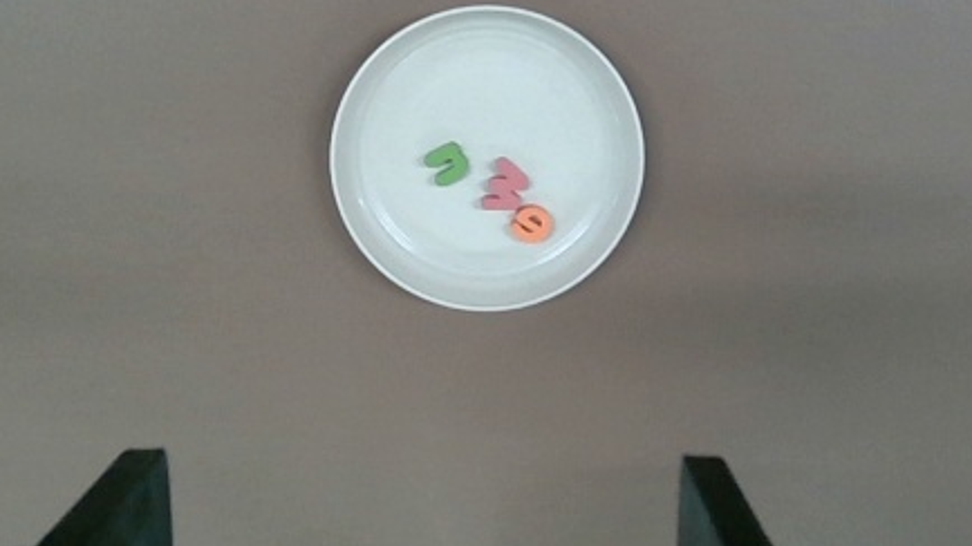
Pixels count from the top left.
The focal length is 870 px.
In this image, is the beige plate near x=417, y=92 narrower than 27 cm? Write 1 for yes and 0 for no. 1
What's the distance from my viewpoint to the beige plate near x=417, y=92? 55.7 cm
